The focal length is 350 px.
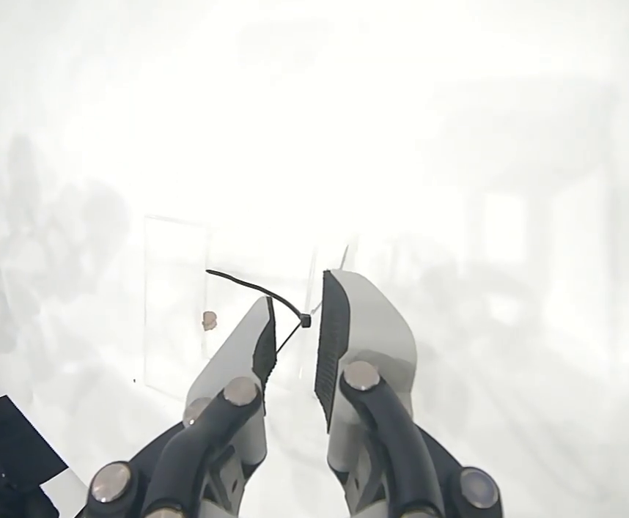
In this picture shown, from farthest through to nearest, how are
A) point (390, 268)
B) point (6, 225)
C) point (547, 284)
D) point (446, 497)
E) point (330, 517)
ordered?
point (6, 225)
point (330, 517)
point (390, 268)
point (547, 284)
point (446, 497)

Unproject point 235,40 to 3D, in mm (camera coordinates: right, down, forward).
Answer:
(-42, -114, 184)

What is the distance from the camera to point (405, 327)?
97 millimetres

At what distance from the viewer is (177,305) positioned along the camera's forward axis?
0.224m

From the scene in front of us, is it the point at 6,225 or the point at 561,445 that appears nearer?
the point at 561,445

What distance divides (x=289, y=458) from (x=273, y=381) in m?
0.047

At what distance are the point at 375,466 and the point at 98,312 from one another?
10.33 inches

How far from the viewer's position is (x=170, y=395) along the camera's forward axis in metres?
0.237

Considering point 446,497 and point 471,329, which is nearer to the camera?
point 446,497

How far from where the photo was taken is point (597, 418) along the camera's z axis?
0.436 ft

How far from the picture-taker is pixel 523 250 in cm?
13.9

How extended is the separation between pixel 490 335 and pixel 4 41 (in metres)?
0.422

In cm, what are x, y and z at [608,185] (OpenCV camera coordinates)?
(10.6, -2.6, 12.5)

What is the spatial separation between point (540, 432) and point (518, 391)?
2.0 centimetres

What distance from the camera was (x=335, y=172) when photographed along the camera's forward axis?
16.9 centimetres

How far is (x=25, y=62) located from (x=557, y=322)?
1.306 ft

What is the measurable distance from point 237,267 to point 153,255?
6.8 cm

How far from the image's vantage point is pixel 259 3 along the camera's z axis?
0.579 ft

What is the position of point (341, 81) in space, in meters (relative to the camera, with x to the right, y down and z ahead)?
(0.012, -0.080, 0.163)

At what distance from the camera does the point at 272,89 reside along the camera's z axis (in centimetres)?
17.8

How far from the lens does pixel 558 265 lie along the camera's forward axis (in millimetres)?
134

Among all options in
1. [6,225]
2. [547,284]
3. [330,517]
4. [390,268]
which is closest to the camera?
[547,284]
